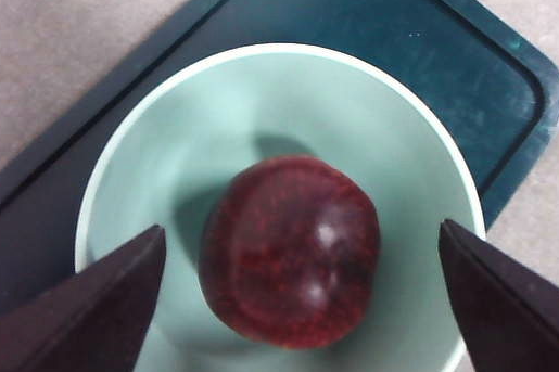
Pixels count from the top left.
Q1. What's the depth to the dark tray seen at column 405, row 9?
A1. Approximately 24.2 cm.

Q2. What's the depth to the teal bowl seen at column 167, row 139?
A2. Approximately 18.4 cm.

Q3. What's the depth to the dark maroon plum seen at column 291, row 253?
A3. Approximately 15.1 cm.

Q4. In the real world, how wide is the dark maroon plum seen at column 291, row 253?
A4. 6.0 cm wide.

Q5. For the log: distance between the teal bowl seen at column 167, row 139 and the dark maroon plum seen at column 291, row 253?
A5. My estimate is 6.6 cm.

